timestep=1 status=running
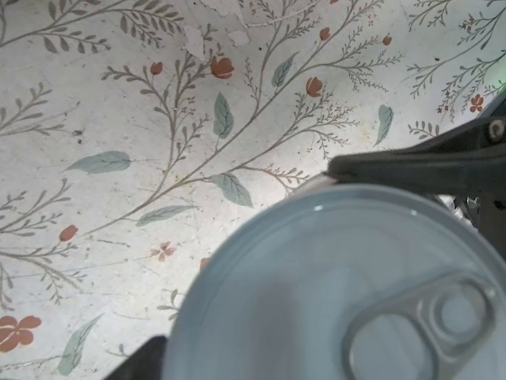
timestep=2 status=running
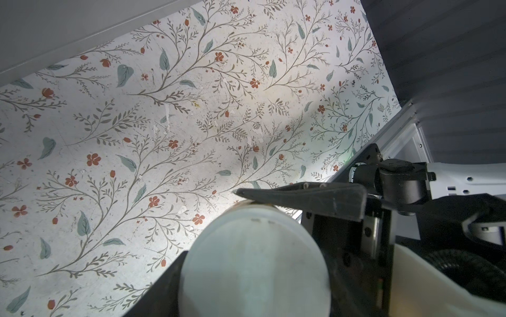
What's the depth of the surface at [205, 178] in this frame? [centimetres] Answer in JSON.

{"value_cm": 30.4}

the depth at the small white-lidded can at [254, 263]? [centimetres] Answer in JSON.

{"value_cm": 8.2}

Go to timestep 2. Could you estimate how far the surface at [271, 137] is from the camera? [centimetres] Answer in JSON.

{"value_cm": 35.2}

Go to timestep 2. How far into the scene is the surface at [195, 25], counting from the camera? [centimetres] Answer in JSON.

{"value_cm": 29.9}

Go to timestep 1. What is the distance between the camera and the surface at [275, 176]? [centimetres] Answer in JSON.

{"value_cm": 27.1}

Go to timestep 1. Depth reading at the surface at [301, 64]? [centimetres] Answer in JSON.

{"value_cm": 25.5}

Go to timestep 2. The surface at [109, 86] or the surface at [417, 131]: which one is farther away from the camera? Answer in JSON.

{"value": "surface at [417, 131]"}

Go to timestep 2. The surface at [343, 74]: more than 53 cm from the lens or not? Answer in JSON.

{"value": false}

